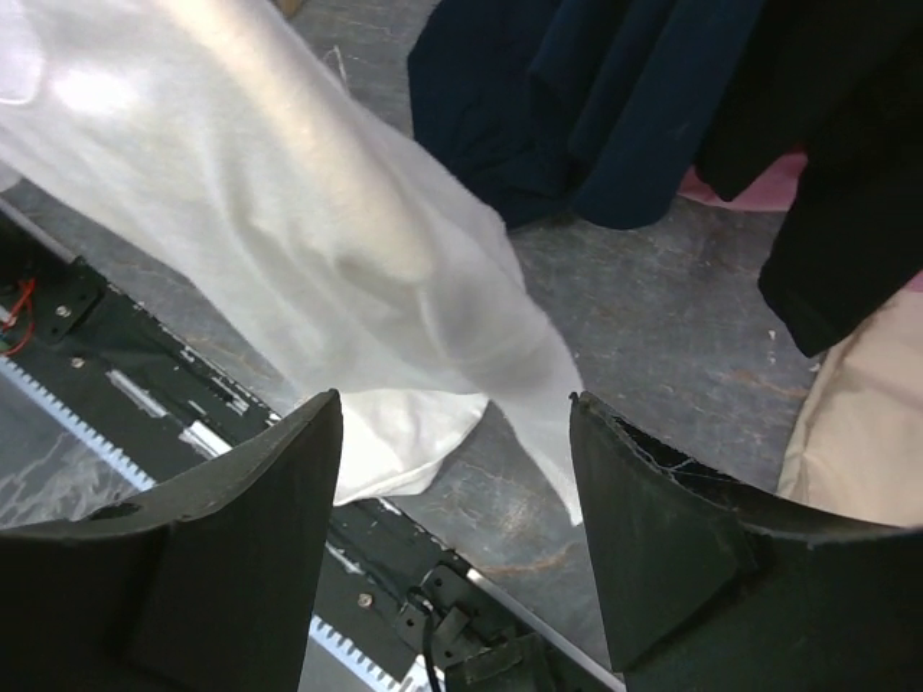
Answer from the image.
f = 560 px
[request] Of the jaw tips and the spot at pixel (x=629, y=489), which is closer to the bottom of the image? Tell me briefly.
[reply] The spot at pixel (x=629, y=489) is nearer the bottom of the image than the jaw tips.
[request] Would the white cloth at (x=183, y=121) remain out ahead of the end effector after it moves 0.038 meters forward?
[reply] no
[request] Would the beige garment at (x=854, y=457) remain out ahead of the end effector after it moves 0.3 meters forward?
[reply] no
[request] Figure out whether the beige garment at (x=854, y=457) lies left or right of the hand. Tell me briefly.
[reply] Right, that's it.
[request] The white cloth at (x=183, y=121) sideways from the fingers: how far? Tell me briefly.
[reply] 0.055 meters left, more or less.
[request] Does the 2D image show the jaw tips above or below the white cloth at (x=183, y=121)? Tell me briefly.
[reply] The jaw tips appear below the white cloth at (x=183, y=121) in the 2D image.
